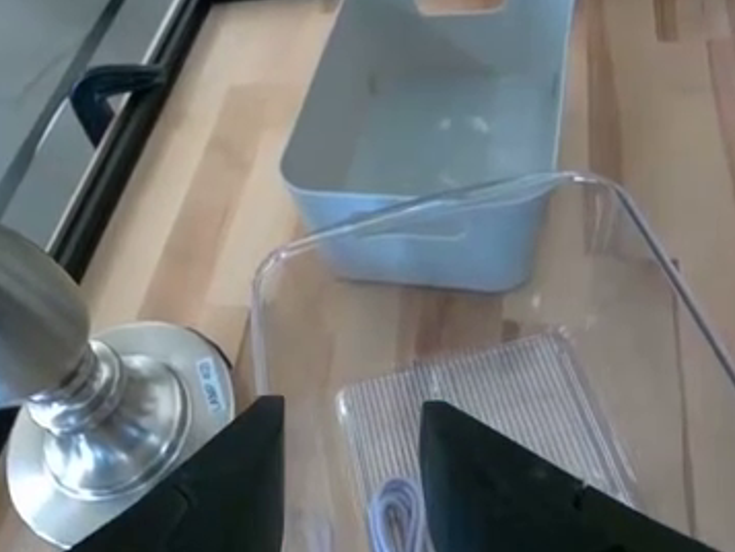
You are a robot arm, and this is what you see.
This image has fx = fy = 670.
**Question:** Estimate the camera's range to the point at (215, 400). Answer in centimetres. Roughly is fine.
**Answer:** 33 centimetres

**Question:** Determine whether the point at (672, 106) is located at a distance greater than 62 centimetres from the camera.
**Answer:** no

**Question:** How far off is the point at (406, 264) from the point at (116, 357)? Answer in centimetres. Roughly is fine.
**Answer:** 16 centimetres

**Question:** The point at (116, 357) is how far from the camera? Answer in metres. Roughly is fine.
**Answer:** 0.30 metres

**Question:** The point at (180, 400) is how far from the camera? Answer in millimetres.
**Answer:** 328 millimetres

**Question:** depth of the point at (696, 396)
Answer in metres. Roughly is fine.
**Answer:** 0.34 metres

